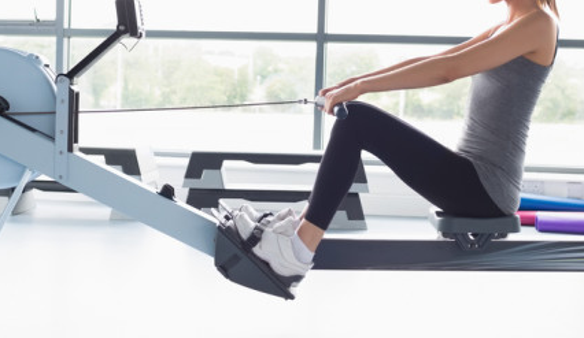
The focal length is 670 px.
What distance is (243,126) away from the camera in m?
4.90

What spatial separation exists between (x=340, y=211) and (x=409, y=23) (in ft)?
5.00

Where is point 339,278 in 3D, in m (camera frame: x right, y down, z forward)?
(0.20, 0.45, 2.77)

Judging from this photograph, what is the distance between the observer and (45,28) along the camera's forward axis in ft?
15.4

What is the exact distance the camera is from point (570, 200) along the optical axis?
13.2 feet

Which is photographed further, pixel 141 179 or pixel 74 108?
pixel 141 179

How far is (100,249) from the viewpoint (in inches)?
122

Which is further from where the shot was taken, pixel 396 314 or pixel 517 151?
pixel 396 314

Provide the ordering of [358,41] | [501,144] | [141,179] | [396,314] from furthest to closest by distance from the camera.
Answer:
1. [358,41]
2. [141,179]
3. [396,314]
4. [501,144]

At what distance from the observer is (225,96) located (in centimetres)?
472

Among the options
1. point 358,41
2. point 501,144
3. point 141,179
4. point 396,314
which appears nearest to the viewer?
point 501,144

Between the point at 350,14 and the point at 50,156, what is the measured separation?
2.98 m

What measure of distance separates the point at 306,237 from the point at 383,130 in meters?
0.35

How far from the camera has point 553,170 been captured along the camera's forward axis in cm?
451

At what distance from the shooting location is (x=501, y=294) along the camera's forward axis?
262 centimetres

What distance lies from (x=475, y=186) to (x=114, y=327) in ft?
3.79

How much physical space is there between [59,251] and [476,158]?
2033mm

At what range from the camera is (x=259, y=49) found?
4626 millimetres

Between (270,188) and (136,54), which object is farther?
(136,54)

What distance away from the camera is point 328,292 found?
2.56m

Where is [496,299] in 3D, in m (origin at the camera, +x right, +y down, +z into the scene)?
(0.78, 0.49, 2.55)

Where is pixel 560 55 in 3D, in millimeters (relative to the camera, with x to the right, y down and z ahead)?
(1803, -766, 4452)

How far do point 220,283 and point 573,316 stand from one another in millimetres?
1290
